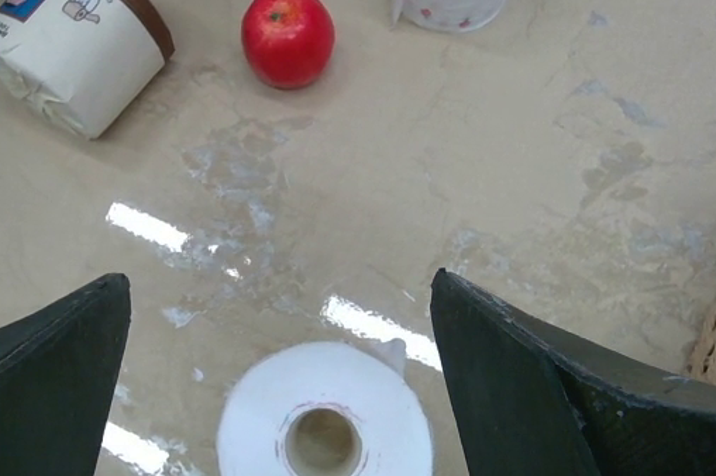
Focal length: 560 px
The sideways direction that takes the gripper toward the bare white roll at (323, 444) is right.
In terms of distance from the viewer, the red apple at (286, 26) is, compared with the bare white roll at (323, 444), farther.
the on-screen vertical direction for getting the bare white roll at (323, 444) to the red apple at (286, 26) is up
